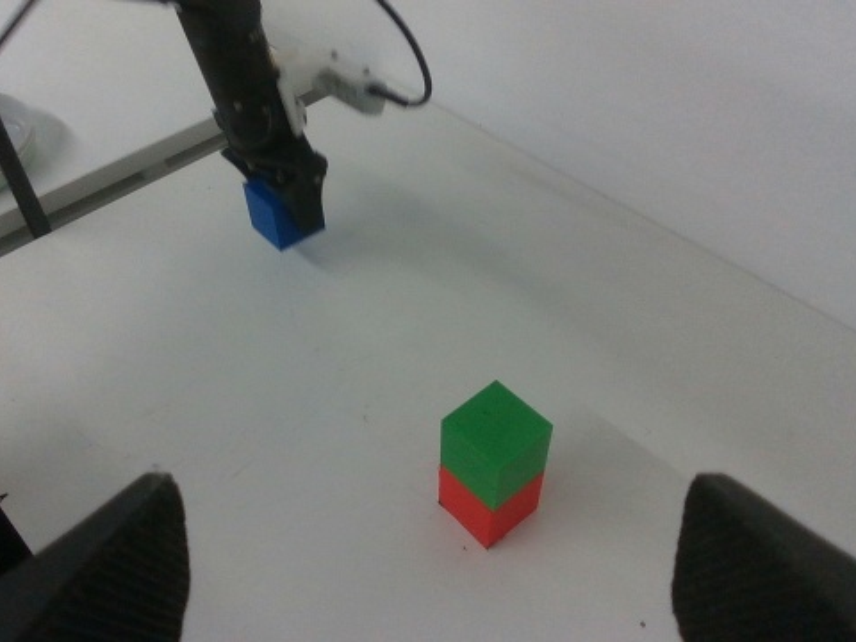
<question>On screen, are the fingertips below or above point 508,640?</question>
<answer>Above.</answer>
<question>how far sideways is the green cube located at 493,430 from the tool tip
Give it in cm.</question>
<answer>Right 5.5 cm.</answer>
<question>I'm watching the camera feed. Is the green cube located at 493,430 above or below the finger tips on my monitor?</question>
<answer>Above.</answer>
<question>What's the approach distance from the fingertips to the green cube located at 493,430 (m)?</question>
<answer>Around 0.339 m.</answer>
